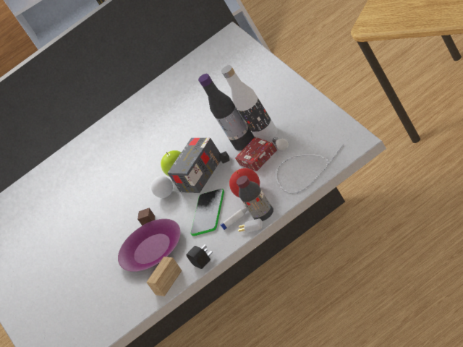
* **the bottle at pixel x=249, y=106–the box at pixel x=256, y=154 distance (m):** 0.12
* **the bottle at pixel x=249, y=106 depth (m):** 4.25
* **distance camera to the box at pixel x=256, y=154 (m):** 4.25
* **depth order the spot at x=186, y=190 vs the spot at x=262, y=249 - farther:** spot at x=262, y=249
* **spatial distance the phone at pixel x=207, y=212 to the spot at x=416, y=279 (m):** 0.90
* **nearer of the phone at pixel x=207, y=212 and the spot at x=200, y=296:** phone at pixel x=207, y=212
